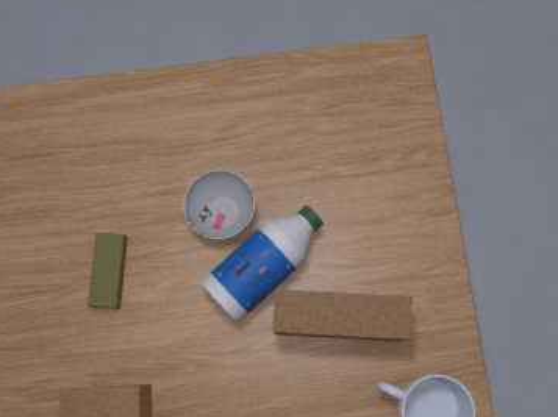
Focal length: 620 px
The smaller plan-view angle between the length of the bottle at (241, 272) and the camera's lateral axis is 43°.
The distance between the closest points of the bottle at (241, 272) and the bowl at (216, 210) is 10 mm.
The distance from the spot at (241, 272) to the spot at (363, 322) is 142 mm.
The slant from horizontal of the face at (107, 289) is 0°.
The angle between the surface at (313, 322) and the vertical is 90°.
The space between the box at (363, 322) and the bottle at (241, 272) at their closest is 6 mm.
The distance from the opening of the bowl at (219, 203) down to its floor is 38 mm.
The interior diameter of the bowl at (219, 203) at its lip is 78 mm.
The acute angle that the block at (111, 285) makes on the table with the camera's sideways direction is 86°.
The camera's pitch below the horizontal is 76°.
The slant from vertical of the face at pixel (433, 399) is 90°.
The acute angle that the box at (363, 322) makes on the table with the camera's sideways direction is 4°.
